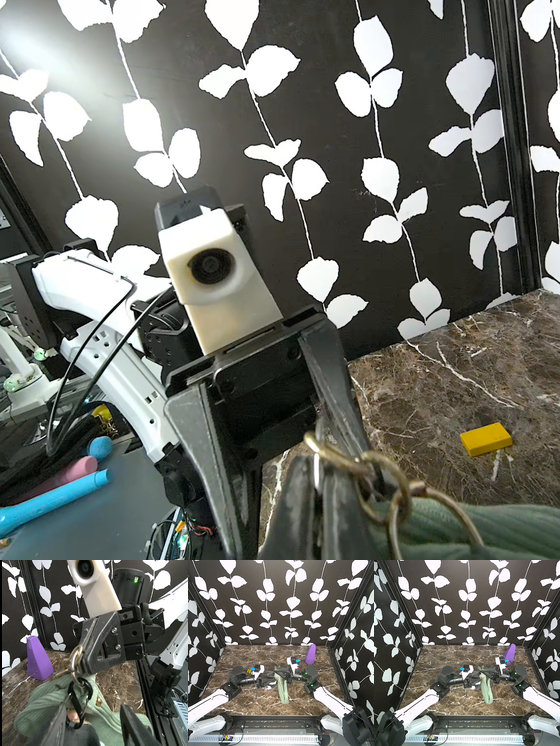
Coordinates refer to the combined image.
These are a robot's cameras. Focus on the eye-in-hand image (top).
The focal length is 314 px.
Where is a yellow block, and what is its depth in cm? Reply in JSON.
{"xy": [486, 439], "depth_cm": 43.8}
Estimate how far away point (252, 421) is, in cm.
17.4
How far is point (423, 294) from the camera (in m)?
0.77
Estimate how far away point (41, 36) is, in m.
0.55
